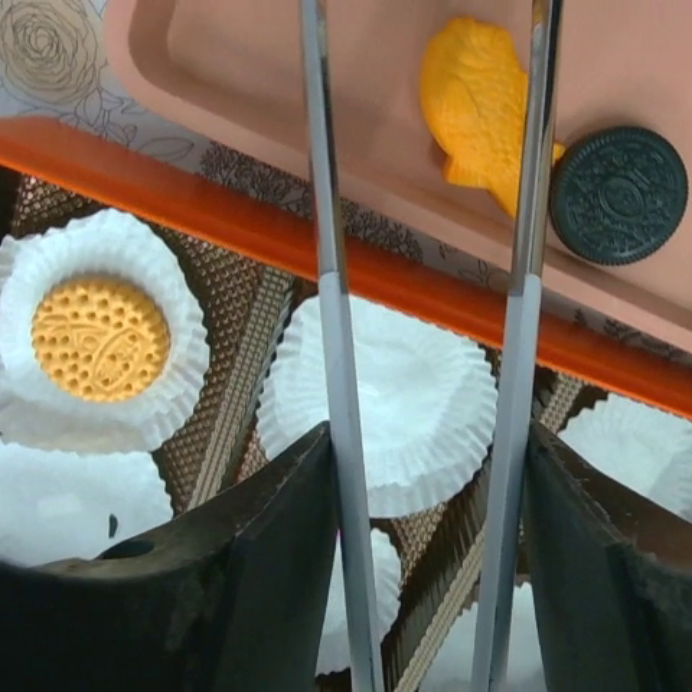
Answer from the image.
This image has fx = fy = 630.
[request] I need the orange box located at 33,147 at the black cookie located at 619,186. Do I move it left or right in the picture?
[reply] Right.
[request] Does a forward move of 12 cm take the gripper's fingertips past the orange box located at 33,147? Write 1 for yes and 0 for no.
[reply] 1
